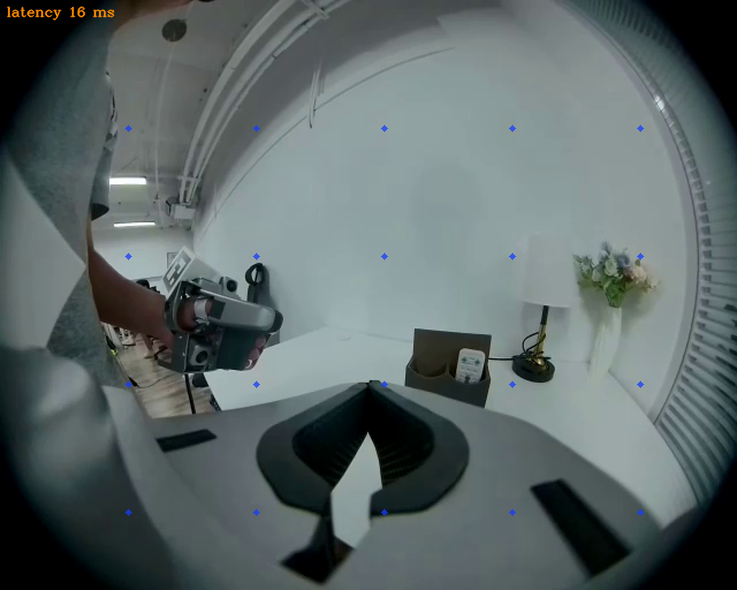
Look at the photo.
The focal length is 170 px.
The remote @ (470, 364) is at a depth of 29.3 centimeters.
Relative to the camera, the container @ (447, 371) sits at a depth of 29.8 centimeters.
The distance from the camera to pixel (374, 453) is 23.5 centimeters.
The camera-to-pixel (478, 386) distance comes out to 26.2 centimeters.
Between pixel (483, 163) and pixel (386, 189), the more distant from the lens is pixel (386, 189).
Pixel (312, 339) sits 75.6 centimeters from the camera.
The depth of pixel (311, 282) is 95.0 centimeters.
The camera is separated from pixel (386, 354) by 59.7 centimeters.
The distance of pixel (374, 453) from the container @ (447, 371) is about 19.5 centimeters.
